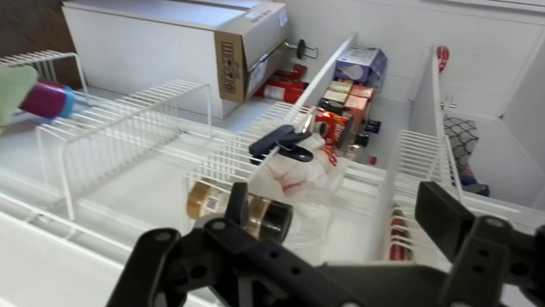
> Guess how far pixel x=287, y=98 is from the lens. In metres, please. Format: JSON
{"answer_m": 1.475}
> Which one is farther, camera-wise: the book seen at x=398, y=240 or pixel x=205, y=189? Format: JSON
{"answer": "pixel x=205, y=189"}
> What's the depth to the top shelf seen at x=419, y=153? In metres, please. Format: JSON
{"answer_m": 0.382}
